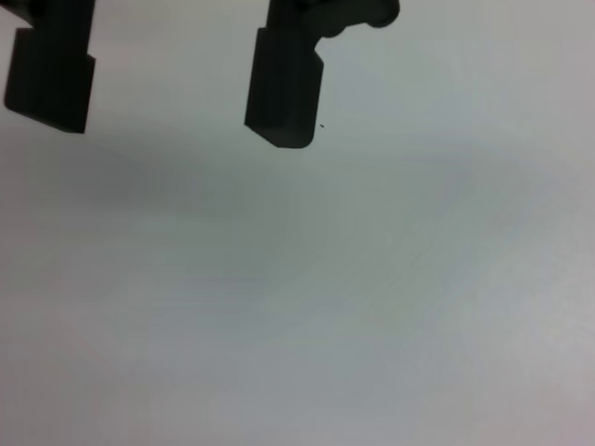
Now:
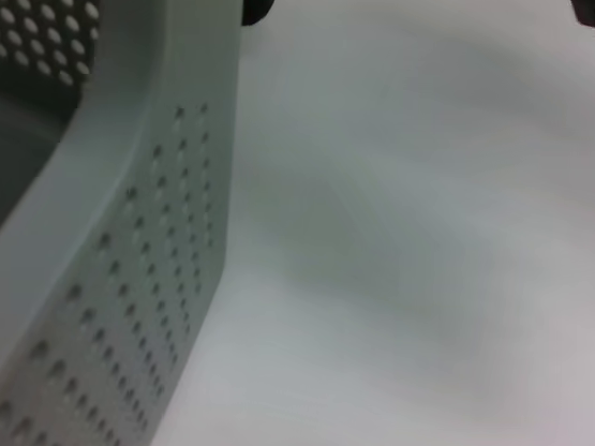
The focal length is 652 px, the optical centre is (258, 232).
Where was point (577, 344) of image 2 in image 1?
out of view
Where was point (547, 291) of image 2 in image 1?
[207, 400]
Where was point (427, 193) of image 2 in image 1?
[51, 326]
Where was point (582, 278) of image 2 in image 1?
[243, 369]
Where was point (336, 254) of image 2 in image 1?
out of view
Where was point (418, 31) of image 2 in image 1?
[16, 132]
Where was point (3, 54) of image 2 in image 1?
out of view
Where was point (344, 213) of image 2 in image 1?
out of view
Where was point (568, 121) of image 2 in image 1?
[200, 191]
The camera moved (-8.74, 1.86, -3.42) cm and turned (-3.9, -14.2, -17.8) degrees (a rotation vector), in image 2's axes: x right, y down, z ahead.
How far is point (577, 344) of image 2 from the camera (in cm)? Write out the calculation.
In image 1: out of view, so can't triangulate
Estimated depth ≈ 24.1 cm
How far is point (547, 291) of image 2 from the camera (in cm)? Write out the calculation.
In image 1: (207, 400)
Lens distortion: small
Corrected for the turn = (207, 400) rotated by (3.9, 14.2, 17.8) degrees = (325, 356)
Disparity in x = 325 − 547 = -222 px
Pixels from centre = 325 − 258 = 67 px
Depth = (focal length × move right − pixels from centre × move ahead) ÷ disparity = (652 × (-8.74) − 67 × (-3.42)) ÷ (-222) = (-5698.48 − (-229.14)) ÷ (-222) = -5469.34 ÷ (-222) = 24.6 cm
